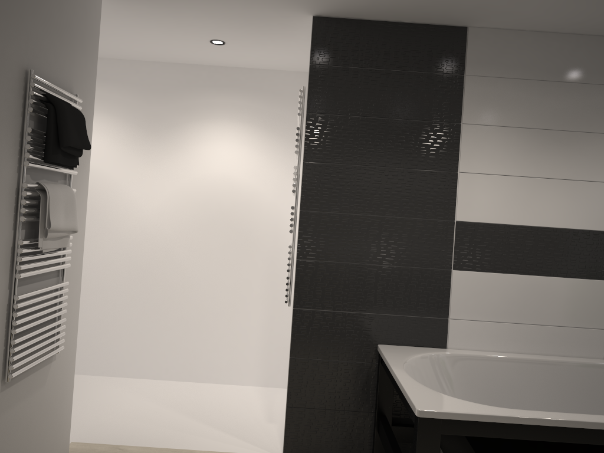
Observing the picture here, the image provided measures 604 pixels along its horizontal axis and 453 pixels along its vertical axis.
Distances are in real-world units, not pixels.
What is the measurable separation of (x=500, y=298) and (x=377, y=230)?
0.80m

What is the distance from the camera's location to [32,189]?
227 cm

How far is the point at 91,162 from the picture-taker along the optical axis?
4175 millimetres

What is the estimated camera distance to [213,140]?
4.18m

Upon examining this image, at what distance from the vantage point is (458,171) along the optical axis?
2.99m

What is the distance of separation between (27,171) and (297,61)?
7.36ft

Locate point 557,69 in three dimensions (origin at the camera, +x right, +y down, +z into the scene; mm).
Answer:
(1469, -804, 3004)

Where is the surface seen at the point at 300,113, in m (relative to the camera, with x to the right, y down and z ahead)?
(-0.01, -0.56, 3.06)

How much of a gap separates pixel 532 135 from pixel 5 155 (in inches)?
105

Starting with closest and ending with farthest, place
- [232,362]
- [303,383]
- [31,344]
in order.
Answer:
[31,344] → [303,383] → [232,362]

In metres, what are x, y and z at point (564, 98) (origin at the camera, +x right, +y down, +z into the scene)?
(1.51, -0.64, 3.00)

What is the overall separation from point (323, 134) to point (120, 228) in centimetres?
205

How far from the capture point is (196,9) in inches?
120

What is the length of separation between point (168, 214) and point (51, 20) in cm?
203

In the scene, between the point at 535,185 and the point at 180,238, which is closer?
the point at 535,185

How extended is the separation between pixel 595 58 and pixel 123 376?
397cm

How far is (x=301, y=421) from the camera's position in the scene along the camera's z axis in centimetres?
297

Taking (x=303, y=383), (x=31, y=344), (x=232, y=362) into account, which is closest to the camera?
(x=31, y=344)

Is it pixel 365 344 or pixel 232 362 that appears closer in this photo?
pixel 365 344

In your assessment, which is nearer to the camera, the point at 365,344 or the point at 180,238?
the point at 365,344

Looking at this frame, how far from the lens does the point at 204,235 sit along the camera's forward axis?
4.17 m

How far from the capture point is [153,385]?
4025 millimetres

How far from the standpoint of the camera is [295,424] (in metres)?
2.97
